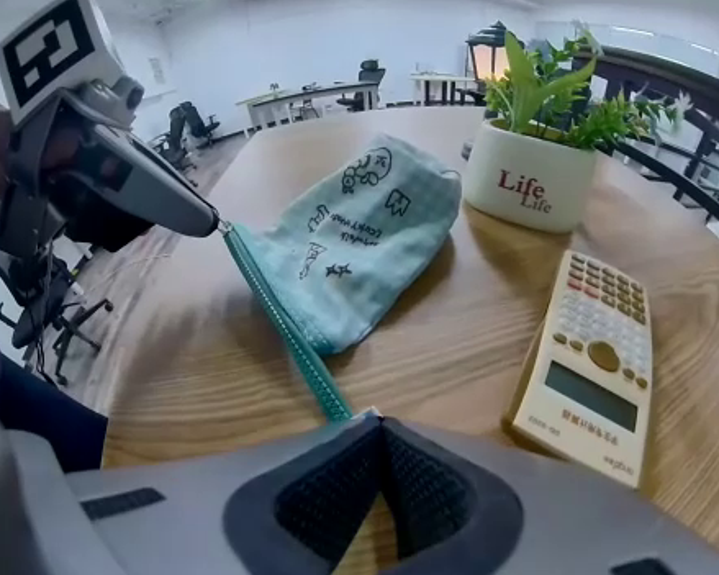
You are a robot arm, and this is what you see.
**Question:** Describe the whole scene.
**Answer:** A light teal pouch with black drawings lies on a round wooden table, with a robot gripper at the upper left and another in the foreground. A cream-colored calculator and a potted green plant are on the right side of the table. Behind it is an office with white walls, desks and black chairs.

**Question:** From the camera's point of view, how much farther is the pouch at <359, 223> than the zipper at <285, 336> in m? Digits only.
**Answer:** 0.042

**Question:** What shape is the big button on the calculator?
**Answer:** Round, slightly oval

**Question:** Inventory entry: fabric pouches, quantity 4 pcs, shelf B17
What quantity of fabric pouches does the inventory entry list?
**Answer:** 4 pcs

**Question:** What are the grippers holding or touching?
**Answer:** The gripper at the upper left is holding one end of the zipper on a light teal fabric pouch, and the near gripper is at the zipper's other end.

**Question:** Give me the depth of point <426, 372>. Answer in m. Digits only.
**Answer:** 0.118

